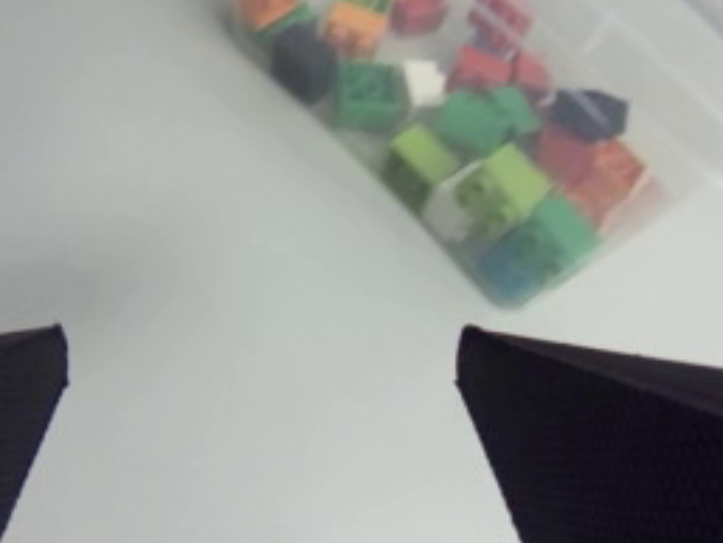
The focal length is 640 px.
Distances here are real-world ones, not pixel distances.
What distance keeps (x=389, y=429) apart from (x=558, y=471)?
0.20m

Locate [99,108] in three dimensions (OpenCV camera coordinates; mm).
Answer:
(-140, -86, 316)

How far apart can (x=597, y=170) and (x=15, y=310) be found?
0.813 ft

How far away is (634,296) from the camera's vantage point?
343 millimetres

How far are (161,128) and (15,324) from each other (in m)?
0.13

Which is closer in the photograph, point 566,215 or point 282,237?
point 566,215

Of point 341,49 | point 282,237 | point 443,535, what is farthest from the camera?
point 282,237

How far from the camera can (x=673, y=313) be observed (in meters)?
0.34

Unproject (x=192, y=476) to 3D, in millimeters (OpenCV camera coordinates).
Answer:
(-67, 87, 251)

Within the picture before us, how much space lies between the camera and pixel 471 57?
0.22 metres

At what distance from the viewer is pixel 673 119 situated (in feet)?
0.52

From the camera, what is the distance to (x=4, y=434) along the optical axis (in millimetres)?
86

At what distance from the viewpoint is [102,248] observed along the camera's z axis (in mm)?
283

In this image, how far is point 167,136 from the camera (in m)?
0.32

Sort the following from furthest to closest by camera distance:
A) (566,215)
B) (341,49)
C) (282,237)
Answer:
1. (282,237)
2. (341,49)
3. (566,215)

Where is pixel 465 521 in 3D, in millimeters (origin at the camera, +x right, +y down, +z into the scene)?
(48, 112, 269)

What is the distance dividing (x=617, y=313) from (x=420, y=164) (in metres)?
0.14

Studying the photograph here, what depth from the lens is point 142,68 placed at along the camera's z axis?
33.4 cm

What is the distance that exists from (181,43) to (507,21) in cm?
22.5

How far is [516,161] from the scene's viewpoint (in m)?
0.25

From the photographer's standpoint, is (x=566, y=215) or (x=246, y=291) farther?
(x=246, y=291)

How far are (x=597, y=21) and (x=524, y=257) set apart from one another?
0.14 metres

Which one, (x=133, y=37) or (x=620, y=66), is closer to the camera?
(x=620, y=66)
